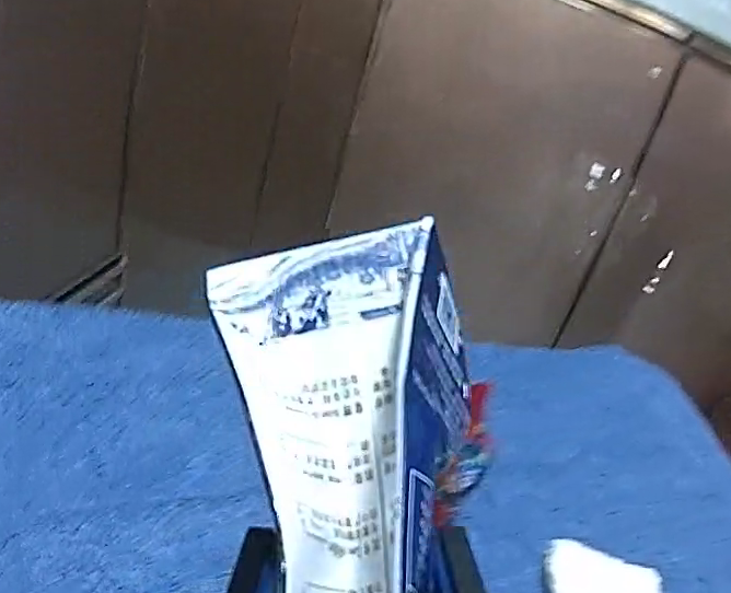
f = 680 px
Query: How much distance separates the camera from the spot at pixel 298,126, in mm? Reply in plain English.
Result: Depth: 881 mm.
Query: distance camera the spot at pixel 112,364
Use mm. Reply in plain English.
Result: That's 400 mm.
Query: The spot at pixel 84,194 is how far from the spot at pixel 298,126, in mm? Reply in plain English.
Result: About 429 mm apart.
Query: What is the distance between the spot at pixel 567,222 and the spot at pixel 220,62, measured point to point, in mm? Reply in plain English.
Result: Close to 643 mm.
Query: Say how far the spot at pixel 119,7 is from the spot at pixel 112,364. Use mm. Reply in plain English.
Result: About 260 mm.
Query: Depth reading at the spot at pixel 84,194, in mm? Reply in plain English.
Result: 499 mm from the camera.
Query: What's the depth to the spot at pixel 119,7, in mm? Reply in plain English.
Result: Approximately 439 mm.
